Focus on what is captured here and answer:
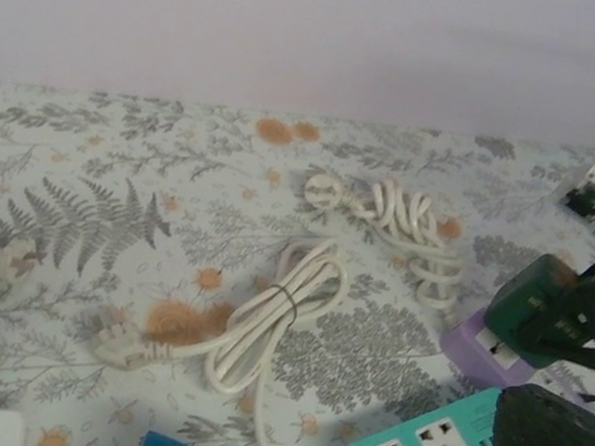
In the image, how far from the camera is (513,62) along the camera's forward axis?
26.56 inches

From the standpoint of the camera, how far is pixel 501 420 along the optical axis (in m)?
0.099

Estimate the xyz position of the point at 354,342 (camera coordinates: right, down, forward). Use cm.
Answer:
(4.4, 9.7, 49.3)

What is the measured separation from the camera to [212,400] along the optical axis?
41.2cm

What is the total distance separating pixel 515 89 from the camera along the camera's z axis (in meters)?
0.712

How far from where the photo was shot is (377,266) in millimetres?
558

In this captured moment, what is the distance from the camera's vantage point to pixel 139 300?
0.437m

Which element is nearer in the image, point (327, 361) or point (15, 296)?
point (15, 296)

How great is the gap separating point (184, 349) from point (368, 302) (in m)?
0.191

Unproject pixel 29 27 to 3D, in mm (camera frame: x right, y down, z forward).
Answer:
(-238, -174, 486)

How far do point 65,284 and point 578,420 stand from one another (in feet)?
1.308

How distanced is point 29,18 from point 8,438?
0.352 metres

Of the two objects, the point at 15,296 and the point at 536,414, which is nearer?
the point at 536,414

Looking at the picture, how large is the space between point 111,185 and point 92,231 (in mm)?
54

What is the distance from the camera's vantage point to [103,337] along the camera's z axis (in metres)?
0.378

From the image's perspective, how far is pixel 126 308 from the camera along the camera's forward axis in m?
0.429

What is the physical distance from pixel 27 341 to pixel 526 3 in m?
0.553

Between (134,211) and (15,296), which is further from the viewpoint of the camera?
(134,211)

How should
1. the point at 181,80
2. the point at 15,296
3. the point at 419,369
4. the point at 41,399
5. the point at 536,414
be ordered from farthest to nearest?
the point at 181,80 > the point at 419,369 > the point at 15,296 > the point at 41,399 > the point at 536,414

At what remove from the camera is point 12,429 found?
31.8cm

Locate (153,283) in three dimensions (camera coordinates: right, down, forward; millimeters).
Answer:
(-114, 48, 452)

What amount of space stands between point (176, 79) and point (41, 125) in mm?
143

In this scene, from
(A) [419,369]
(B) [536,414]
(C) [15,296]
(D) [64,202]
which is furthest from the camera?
(A) [419,369]
